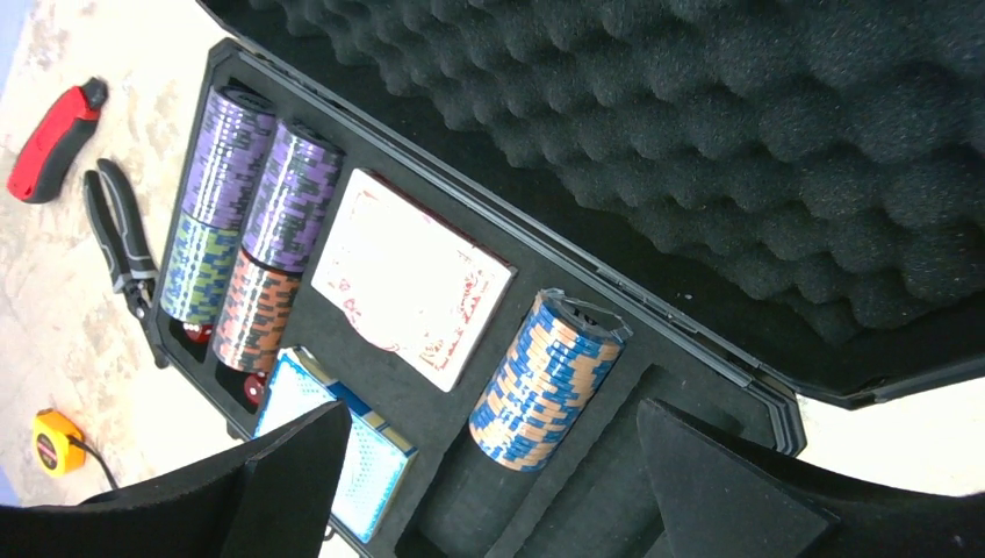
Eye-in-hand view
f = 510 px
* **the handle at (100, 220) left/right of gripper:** left
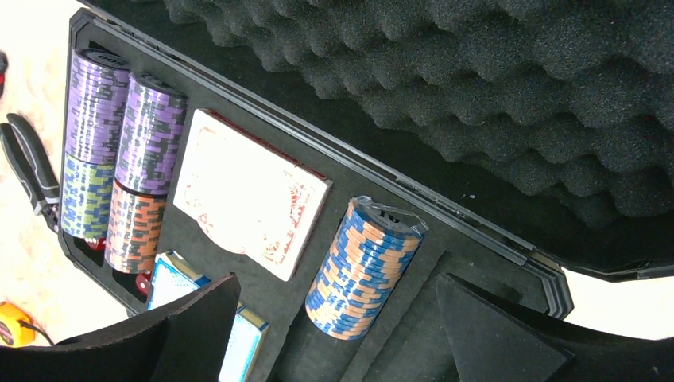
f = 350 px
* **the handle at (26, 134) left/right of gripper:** left
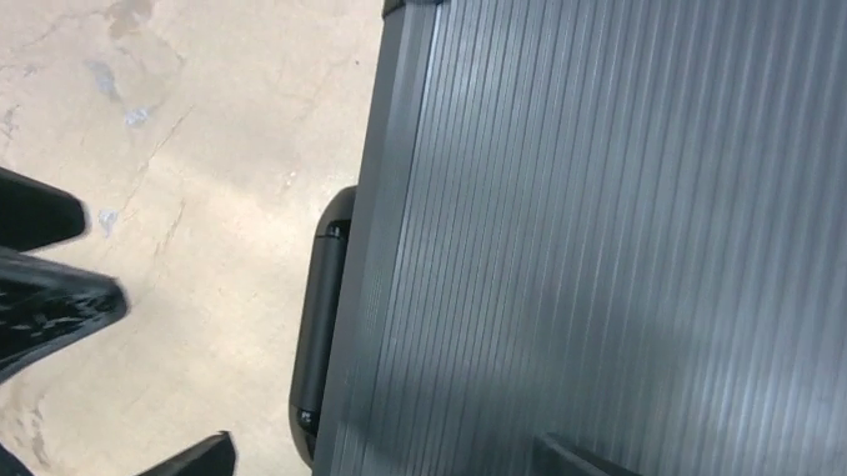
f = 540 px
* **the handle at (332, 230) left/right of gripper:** left
